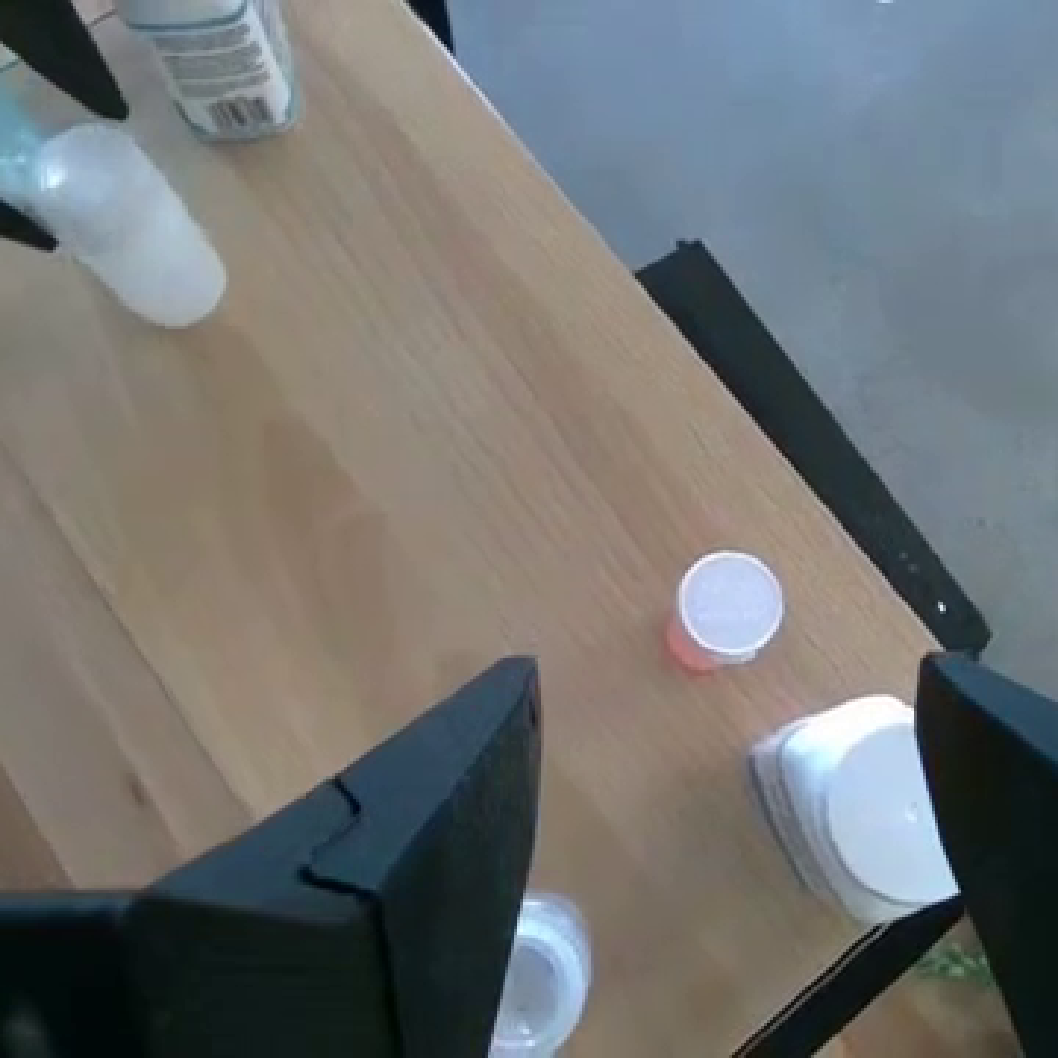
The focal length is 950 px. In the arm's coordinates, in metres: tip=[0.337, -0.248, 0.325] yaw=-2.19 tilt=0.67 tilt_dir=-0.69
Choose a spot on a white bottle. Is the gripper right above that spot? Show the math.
White bottle: pixel (110, 207)
Going straight down, the gripper lands at: (656, 776)
Offset right in the picture ≈ -0.152 m
Offset up in the picture ≈ 0.145 m
Picture right, in the arm's axes = (cos(yaw), sin(yaw)) = (cos(-2.19), sin(-2.19)) = (-0.580, -0.814)
Picture up, in the arm's axes = (-sin(yaw), cos(yaw)) = (0.814, -0.580)
Move = offset right × picture right + offset up × picture up = -0.152 × (-0.580, -0.814) + 0.145 × (0.814, -0.580) = (0.206, 0.040) m
Target = tip + move = (0.337, -0.248) + (0.206, 0.040) = (0.543, -0.208) m
Length of the move = √(0.206² + 0.040²) = 0.210 m
Lined up (within 0.02 m)? 0.210 ≥ 0.02, so no
